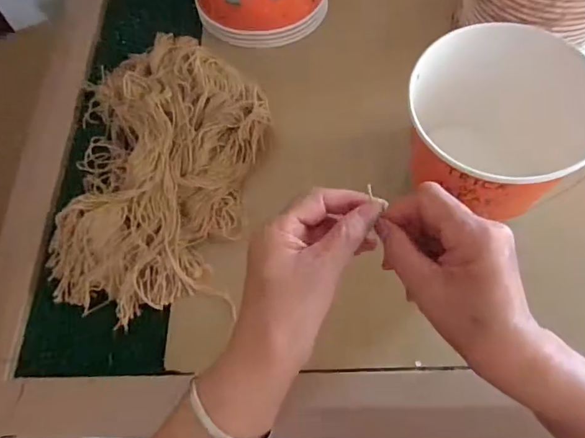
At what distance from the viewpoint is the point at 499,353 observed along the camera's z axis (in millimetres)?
290

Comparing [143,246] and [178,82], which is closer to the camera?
[143,246]

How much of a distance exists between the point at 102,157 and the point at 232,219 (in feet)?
0.549

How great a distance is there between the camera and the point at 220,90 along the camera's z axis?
0.528 m

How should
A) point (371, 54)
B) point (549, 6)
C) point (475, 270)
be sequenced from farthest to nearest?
point (371, 54)
point (549, 6)
point (475, 270)

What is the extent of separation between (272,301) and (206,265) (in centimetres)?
20.1

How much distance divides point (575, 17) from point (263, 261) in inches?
16.46

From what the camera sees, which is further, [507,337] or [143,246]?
[143,246]

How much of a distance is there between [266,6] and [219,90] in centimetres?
12.3

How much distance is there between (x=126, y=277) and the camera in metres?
0.480

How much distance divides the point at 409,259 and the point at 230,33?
0.393 metres

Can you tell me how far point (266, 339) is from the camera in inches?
11.88

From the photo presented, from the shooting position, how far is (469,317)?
0.949 feet

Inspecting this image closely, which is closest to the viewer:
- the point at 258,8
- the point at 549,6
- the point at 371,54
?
the point at 549,6

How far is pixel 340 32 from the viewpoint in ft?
2.500

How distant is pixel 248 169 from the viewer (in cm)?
52.0

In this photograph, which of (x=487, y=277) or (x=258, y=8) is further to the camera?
(x=258, y=8)

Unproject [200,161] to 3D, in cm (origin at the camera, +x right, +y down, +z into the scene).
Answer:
(-9.1, -5.8, 50.0)

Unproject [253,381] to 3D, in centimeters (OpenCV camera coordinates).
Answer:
(-2.3, 9.7, 30.3)

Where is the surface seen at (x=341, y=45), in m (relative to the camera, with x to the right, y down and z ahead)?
(0.078, -0.274, 0.772)

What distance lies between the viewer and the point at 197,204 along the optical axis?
0.501 metres

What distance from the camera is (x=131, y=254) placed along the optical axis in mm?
480

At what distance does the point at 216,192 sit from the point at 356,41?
0.411 metres
